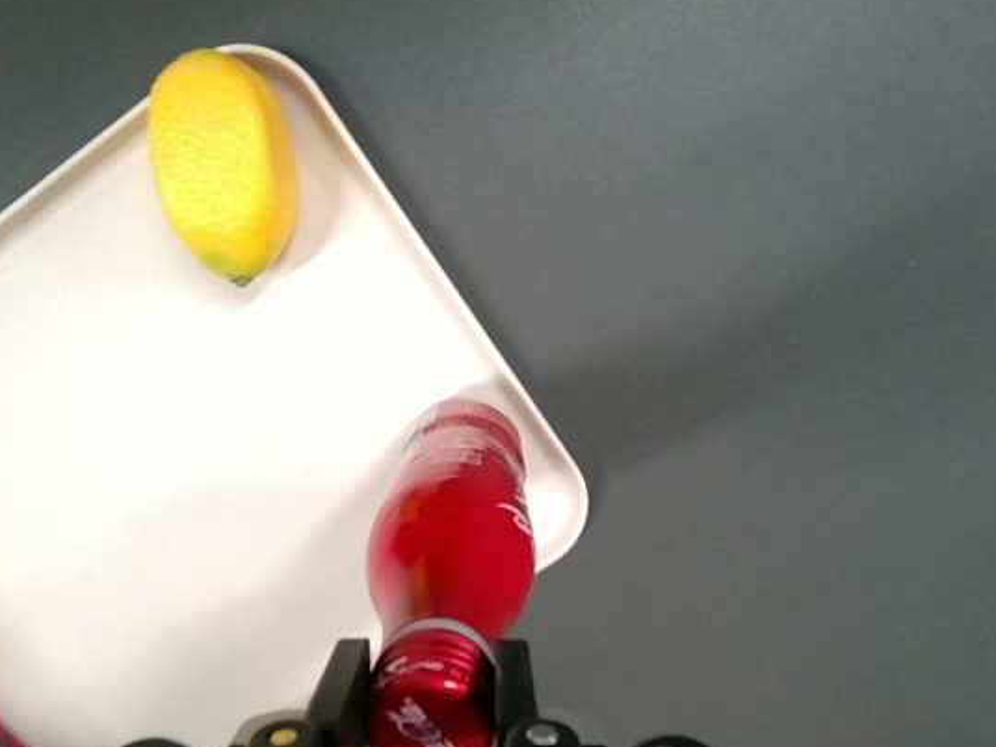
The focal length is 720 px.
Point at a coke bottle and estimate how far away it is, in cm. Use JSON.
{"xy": [452, 536], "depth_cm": 18.5}
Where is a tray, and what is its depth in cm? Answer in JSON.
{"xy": [131, 456], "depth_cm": 33.3}
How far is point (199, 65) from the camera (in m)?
0.249
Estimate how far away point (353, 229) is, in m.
0.305
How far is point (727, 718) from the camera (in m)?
0.366
